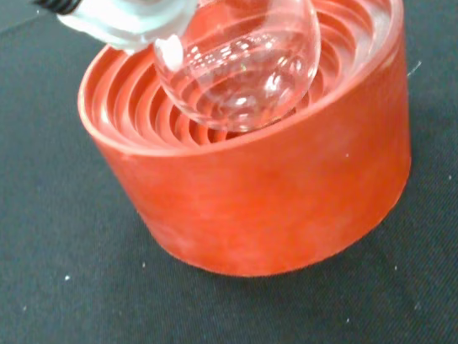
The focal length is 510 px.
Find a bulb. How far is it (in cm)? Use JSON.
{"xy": [236, 72], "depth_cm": 14.6}
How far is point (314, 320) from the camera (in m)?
0.139
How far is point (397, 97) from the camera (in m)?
0.136
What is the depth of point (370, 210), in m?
0.147
